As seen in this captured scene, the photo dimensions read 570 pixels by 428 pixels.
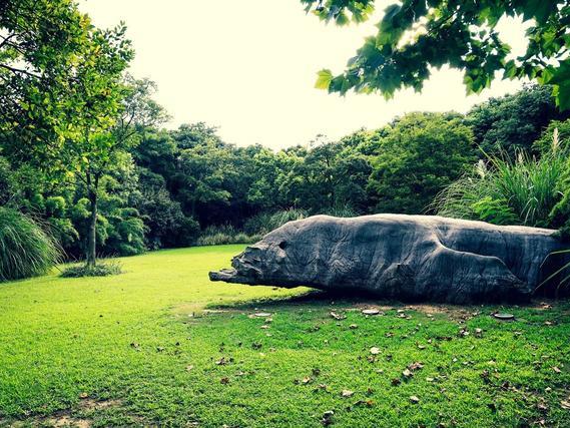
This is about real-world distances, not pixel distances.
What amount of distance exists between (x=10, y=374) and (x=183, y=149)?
28.4 metres

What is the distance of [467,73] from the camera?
10.8ft

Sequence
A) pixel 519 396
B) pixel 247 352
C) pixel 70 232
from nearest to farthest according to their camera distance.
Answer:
pixel 519 396
pixel 247 352
pixel 70 232

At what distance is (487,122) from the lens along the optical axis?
76.8 ft

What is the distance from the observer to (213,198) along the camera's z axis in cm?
2874

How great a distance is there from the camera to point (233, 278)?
7420 millimetres

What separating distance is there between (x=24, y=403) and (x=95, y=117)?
15.0 ft

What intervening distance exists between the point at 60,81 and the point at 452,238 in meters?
7.49

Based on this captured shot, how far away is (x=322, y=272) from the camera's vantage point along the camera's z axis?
7.31 meters

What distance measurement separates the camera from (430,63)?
3115 mm

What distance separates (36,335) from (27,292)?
4.54m

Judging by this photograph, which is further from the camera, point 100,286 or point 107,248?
point 107,248

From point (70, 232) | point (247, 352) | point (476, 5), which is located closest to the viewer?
point (476, 5)

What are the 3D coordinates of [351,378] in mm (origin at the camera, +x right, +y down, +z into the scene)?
(689, 1722, 3923)

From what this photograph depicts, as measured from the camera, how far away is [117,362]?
4531 mm

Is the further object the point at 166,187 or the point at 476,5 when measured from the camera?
the point at 166,187

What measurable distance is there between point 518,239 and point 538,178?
6.04 ft

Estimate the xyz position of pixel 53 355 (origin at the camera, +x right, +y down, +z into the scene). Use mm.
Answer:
(-3077, 1877, 4826)

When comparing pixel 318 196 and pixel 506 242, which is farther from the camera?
pixel 318 196

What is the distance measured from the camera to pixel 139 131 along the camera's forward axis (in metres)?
16.8

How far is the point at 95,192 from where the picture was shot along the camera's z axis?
1357 cm

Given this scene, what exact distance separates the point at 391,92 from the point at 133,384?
3872 mm

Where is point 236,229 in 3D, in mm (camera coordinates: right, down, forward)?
(-3914, 1218, 29953)
